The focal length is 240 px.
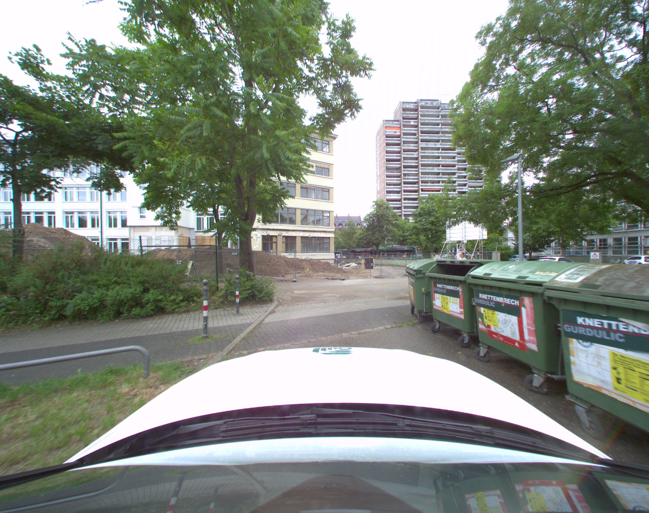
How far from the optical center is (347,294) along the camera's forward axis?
10464mm

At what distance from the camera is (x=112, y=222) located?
38.7 metres

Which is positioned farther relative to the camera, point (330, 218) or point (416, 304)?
point (330, 218)

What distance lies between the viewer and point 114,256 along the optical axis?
22.4 ft

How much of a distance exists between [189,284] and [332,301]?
4.64m

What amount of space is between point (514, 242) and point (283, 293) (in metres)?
51.1

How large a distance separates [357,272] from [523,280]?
70.3 ft

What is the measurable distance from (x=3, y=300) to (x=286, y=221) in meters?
37.0

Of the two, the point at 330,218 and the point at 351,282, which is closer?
the point at 351,282

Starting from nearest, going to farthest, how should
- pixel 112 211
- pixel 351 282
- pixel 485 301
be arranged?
pixel 485 301
pixel 351 282
pixel 112 211

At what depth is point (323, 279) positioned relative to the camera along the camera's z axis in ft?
58.0

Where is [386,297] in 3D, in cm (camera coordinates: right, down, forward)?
(223, 164, 941)

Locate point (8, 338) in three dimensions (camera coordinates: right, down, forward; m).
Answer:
(-6.18, 1.58, 4.68)

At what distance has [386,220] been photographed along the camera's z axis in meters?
48.3

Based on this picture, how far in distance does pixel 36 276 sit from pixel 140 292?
1.97 m

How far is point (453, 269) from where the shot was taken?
17.3 ft

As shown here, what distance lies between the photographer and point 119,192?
719cm

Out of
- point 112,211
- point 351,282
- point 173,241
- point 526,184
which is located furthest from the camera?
point 112,211

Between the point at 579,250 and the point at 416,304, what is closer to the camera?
the point at 416,304

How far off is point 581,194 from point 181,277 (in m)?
21.5

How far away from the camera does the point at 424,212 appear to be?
3918cm

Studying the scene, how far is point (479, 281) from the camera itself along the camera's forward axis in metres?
3.42

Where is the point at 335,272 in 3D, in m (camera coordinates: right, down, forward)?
(0.63, 1.68, 23.63)
